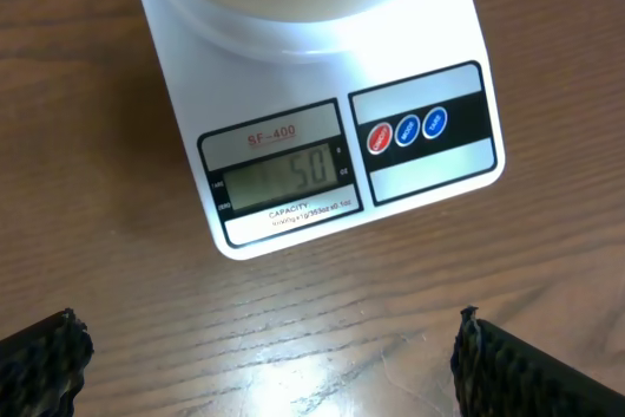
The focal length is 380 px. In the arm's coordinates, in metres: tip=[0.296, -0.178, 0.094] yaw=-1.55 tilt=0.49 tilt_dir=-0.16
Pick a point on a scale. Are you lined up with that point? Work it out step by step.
Scale: pixel (335, 110)
Going straight down, the gripper lands at: (252, 276)
Offset right in the image ≈ 0.037 m
Offset up in the image ≈ 0.080 m
Image right, in the arm's axes = (cos(yaw), sin(yaw)) = (cos(-1.55), sin(-1.55)) = (0.021, -1.000)
Image up, in the arm's axes = (-sin(yaw), cos(yaw)) = (1.000, 0.021)
Move = offset right × image right + offset up × image up = 0.037 × (0.021, -1.000) + 0.080 × (1.000, 0.021) = (0.081, -0.035) m
New position = tip + move = (0.296, -0.178) + (0.081, -0.035) = (0.377, -0.213) m
Length of the move = √(0.081² + (-0.035)²) = 0.088 m
Lined up (within 0.02 m)? 0.088 ≥ 0.02, so no
